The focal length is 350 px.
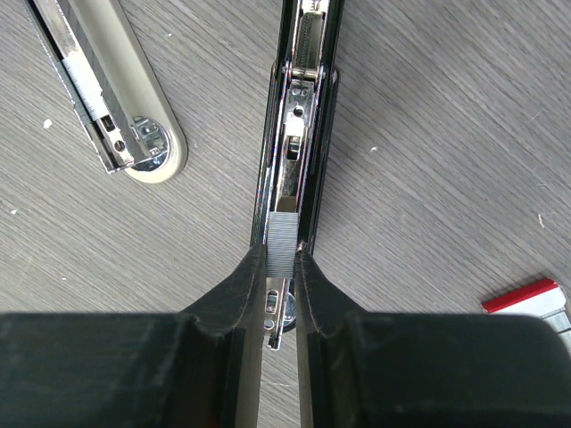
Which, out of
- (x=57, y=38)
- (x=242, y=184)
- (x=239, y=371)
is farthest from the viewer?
(x=242, y=184)

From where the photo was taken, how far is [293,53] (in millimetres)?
142

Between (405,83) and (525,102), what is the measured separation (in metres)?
0.056

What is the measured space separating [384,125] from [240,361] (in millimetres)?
142

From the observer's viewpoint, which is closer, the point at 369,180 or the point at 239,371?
the point at 239,371

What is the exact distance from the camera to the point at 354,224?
190 millimetres

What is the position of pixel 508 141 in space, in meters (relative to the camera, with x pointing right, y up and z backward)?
(0.108, 0.035, -0.168)

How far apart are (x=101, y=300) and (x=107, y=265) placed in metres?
0.027

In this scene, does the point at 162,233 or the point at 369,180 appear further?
the point at 162,233

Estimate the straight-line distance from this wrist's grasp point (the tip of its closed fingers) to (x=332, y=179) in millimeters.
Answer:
56

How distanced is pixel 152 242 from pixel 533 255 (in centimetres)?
21.3

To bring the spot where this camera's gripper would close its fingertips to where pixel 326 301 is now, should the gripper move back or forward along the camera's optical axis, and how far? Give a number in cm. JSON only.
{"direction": "back", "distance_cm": 6.2}

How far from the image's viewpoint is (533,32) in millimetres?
152

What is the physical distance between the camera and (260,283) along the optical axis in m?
0.107

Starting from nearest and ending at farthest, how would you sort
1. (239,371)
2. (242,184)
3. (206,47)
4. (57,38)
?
(239,371) → (57,38) → (206,47) → (242,184)

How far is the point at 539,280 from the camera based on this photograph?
7.54 inches

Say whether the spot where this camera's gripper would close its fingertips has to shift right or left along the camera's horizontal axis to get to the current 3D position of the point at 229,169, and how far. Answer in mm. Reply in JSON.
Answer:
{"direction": "left", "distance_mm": 28}

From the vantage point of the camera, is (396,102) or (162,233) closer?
(396,102)

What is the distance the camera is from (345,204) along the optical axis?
18.7cm

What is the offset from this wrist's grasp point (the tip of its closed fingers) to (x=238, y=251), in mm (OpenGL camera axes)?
(-25, -4, -53)

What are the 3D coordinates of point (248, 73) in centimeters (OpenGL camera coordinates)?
(-1.9, 6.8, -16.9)

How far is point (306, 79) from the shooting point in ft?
0.469

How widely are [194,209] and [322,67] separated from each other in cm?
10.3

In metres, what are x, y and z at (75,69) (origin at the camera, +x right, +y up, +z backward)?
(-0.090, 0.061, -0.146)

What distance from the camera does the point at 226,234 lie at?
0.199m

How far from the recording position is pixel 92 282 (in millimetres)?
219

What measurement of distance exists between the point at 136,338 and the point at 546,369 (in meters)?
0.037
